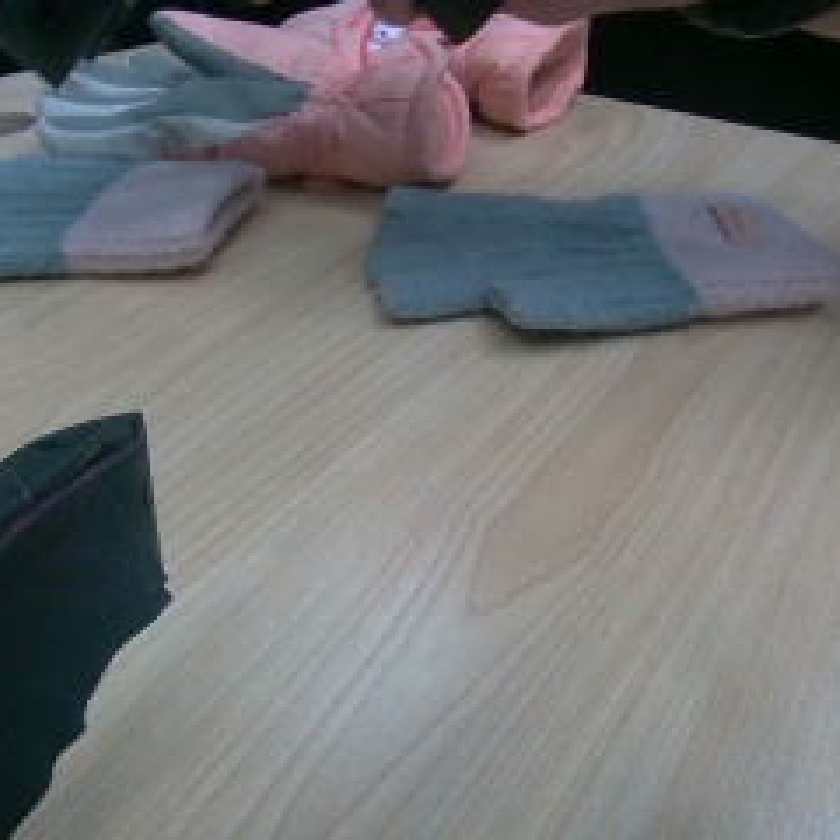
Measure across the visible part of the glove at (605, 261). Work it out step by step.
True span ≈ 16.5 cm
Opposite edges: (369, 259), (838, 264)
Span in pixels = sqrt((838 - 369)^2 + (264 - 259)^2) = 469 px
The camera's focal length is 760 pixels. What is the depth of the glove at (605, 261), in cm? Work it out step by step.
Depth = focal length * true span / span in pixels = 760 * 16.5 / 469 = 26.7 cm
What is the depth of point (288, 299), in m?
0.262
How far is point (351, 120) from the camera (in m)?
0.315
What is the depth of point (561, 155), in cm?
38.1
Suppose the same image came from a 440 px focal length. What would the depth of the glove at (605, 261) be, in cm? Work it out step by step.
Depth = focal length * true span / span in pixels = 440 * 16.5 / 469 = 15.5 cm
